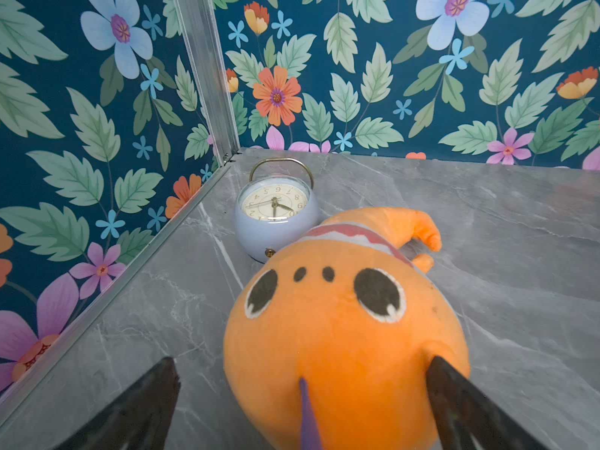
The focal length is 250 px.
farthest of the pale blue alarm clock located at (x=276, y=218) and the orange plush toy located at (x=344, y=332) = the pale blue alarm clock
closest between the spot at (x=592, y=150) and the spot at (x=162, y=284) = the spot at (x=162, y=284)
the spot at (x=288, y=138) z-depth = 0.47 m
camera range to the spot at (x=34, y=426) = 0.17 m
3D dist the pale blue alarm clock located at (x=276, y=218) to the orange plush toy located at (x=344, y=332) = 0.16 m
